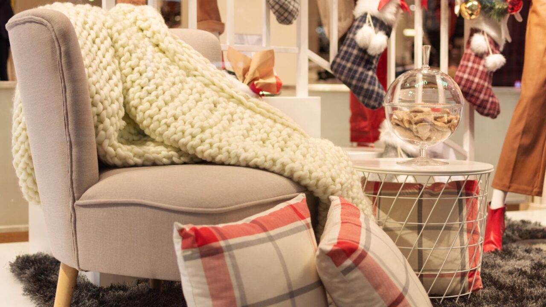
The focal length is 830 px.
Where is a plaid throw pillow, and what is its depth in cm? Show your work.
Location: (437, 227)
Edges: (364, 178), (478, 290)
Size in the image = sqrt((478 - 364)**2 + (290 - 178)**2) = 160 px
True size ~ 44.0 cm
Distance = focal length * true size / size in the image = 830 * 44.0 / 160 = 228.2 cm
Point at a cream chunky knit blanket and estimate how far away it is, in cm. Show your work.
Location: (181, 109)
Edges: (48, 8), (367, 199)
Size in the image = sqrt((367 - 48)**2 + (199 - 8)**2) = 372 px
True size ~ 91.6 cm
Distance = focal length * true size / size in the image = 830 * 91.6 / 372 = 204.4 cm
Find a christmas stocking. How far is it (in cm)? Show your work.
Location: (480, 72)
Edges: (479, 29), (482, 114)
Size in the image = sqrt((482 - 479)**2 + (114 - 29)**2) = 85 px
True size ~ 32.3 cm
Distance = focal length * true size / size in the image = 830 * 32.3 / 85 = 315.4 cm
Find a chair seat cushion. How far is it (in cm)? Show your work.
Location: (164, 201)
Edges: (76, 236), (300, 185)
Size in the image = sqrt((300 - 76)**2 + (236 - 185)**2) = 230 px
True size ~ 50.7 cm
Distance = focal length * true size / size in the image = 830 * 50.7 / 230 = 183.0 cm
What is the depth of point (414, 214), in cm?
229.3
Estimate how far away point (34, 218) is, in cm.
234.7
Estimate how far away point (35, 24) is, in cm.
183.9
